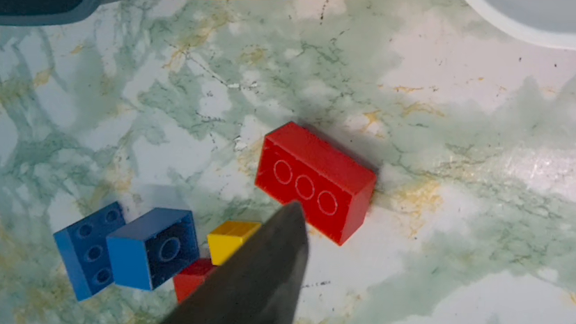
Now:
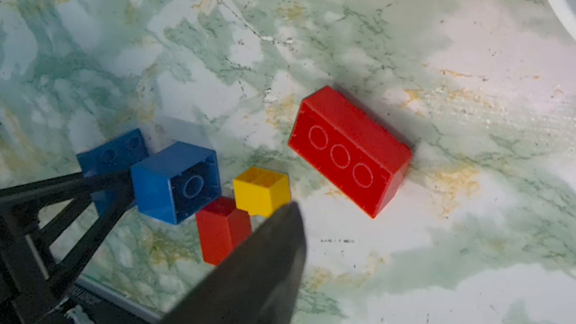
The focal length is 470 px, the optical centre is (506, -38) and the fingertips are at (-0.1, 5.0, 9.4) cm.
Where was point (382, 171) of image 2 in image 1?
[345, 195]
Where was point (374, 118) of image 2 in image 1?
[337, 146]
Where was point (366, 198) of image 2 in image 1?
[332, 226]
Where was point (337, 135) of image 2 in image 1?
[300, 165]
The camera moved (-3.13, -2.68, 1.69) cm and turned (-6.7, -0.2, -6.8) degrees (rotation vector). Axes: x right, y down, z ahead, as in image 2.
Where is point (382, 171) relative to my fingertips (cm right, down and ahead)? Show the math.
In image 1: (345, 195)
Lens distortion: small
With the camera's turn undone = (345, 195) rotated by (6.7, 0.2, 6.8) degrees = (332, 111)
Disparity in y = 111 − 171 = -60 px
Pixels from centre = 111 − (-38) = 149 px
Depth = (focal length × move down − pixels from centre × move ahead) ÷ disparity = (470 × (-2.68) − 149 × 1.69) ÷ (-60) = (-1259.6 − 251.81) ÷ (-60) = -1511.41 ÷ (-60) = 25.2 cm
Right of the camera ≈ -6.7 cm
Down from the camera ≈ 10.6 cm
From the fingertips = (right, down, depth) − fingertips = (-6.7, 10.6, 25.2) − (-0.1, 5.0, 9.4) = (-6.6, 5.6, 15.8) cm
Would the fingertips close on that exact spot? no
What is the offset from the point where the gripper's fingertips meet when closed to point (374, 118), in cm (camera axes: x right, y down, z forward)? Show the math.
In image 1: (337, 146)
Lens distortion: small
With the camera's turn undone = (337, 146) rotated by (6.7, 0.2, 6.8) degrees = (328, 65)
Disparity in y = 65 − 118 = -53 px
Pixels from centre = 65 − (-38) = 103 px
Depth = (focal length × move down − pixels from centre × move ahead) ÷ disparity = (470 × (-2.68) − 103 × 1.69) ÷ (-53) = (-1259.6 − 174.07) ÷ (-53) = -1433.67 ÷ (-53) = 27.1 cm
Right of the camera ≈ -7.7 cm
Down from the camera ≈ 8.4 cm
From the fingertips = (right, down, depth) − fingertips = (-7.7, 8.4, 27.1) − (-0.1, 5.0, 9.4) = (-7.6, 3.4, 17.7) cm
Would the fingertips close on that exact spot? no
